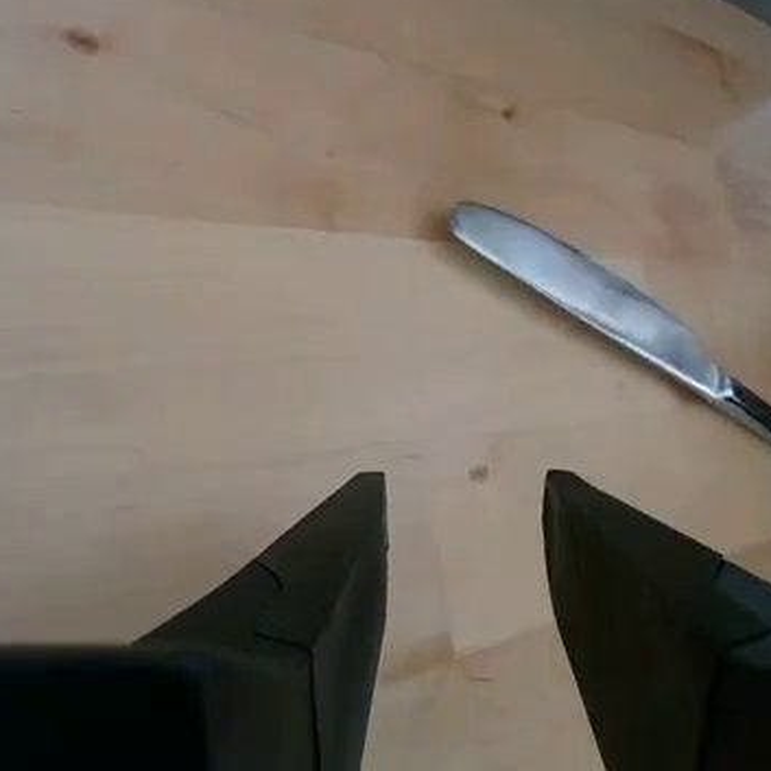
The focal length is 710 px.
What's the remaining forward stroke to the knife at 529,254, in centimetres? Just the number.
8.5
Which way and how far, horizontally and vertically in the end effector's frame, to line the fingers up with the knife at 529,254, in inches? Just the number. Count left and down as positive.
-0.9, -1.0
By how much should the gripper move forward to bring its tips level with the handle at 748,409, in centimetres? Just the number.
11.8
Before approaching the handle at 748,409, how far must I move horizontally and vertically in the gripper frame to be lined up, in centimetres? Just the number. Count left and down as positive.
-10.3, 3.1
